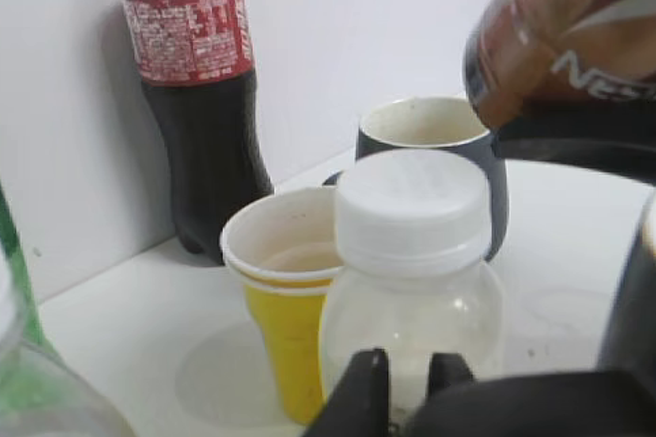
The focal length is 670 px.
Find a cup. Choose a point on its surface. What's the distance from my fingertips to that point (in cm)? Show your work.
Where the fingertips would meet: at (407, 418), depth ≈ 12.0 cm
Cup: at (279, 240), depth ≈ 28.6 cm
Forward = object depth - fingertip depth = 28.6 - 12.0 = 16.6 cm
Right of the fingertips ≈ -5.1 cm
Down from the fingertips ≈ -2.7 cm
Total distance = sqrt(forward^2 + right^2 + down^2) = sqrt(16.6^2 + (-5.1)^2 + (-2.7)^2) = 17.6 cm
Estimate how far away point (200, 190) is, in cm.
37.8
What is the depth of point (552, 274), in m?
0.37
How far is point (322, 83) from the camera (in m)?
0.50
